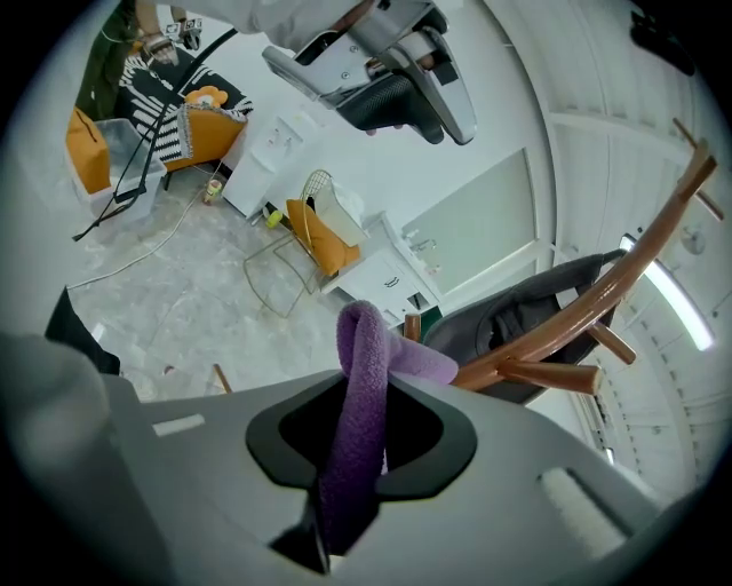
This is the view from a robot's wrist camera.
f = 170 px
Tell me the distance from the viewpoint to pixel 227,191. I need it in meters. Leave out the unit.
0.964
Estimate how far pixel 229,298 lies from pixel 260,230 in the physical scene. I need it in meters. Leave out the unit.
0.663
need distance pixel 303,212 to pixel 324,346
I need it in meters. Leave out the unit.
0.886
